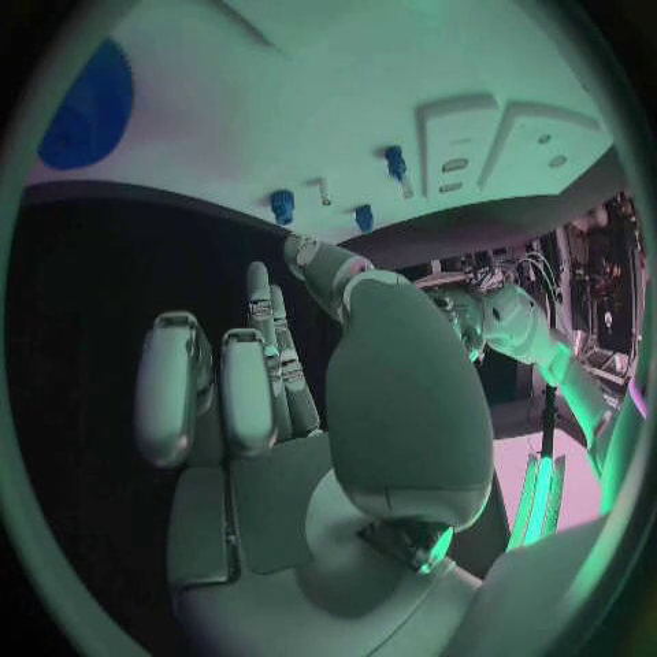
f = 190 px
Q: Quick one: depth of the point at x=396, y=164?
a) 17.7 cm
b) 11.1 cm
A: b
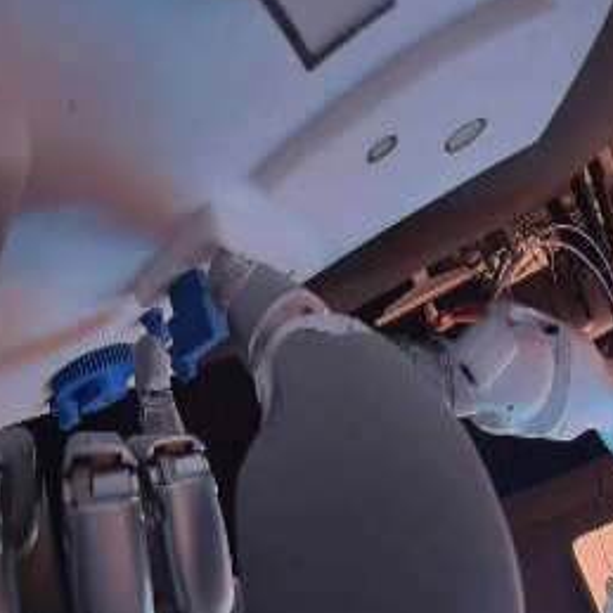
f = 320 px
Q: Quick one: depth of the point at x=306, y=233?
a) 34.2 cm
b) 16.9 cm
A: b
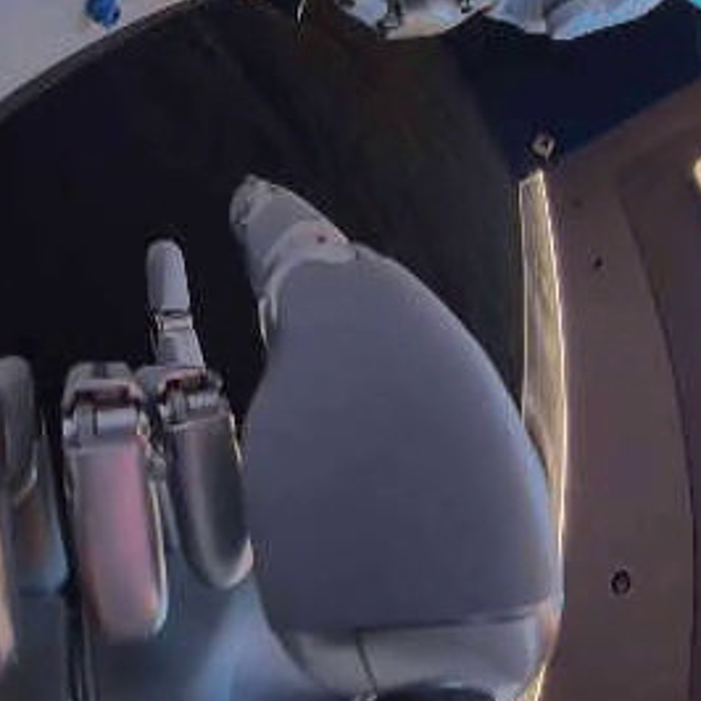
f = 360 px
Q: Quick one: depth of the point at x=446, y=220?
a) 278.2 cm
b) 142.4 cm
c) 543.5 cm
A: b
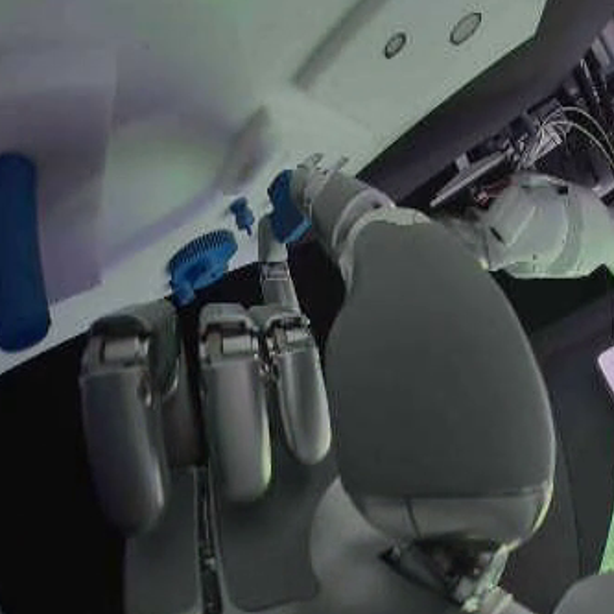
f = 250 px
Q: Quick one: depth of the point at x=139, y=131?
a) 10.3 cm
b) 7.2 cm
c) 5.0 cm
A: b
